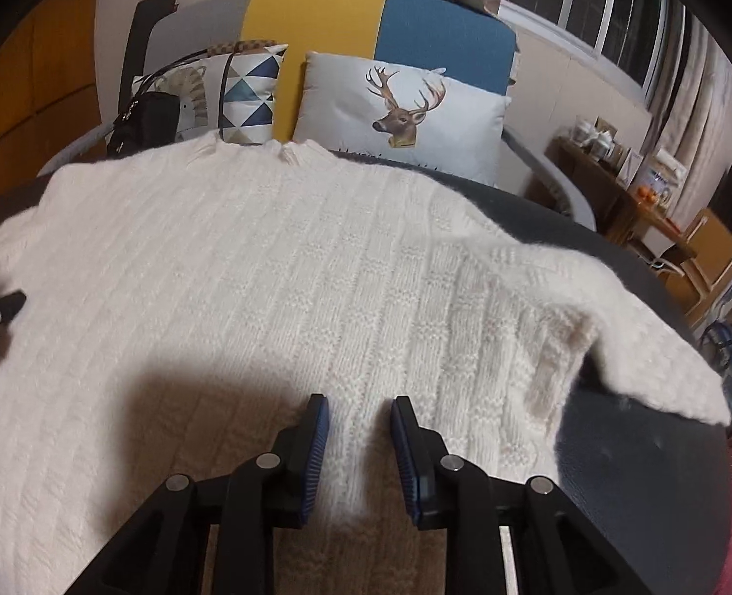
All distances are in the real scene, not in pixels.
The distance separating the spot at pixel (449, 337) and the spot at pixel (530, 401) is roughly fifty-two millimetres.
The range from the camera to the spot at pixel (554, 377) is one hundred twenty-three millimetres.
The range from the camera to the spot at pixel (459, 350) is one hundred thirty-nine millimetres.
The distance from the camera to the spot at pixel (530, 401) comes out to one hundred twenty-two millimetres.
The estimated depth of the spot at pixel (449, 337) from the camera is one hundred forty-four millimetres.
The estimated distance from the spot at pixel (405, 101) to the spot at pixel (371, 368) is six hundred seventy millimetres.
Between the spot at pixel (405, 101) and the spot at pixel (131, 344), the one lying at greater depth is the spot at pixel (405, 101).
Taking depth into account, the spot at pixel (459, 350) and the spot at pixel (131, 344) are one hundred sixty-two millimetres apart.
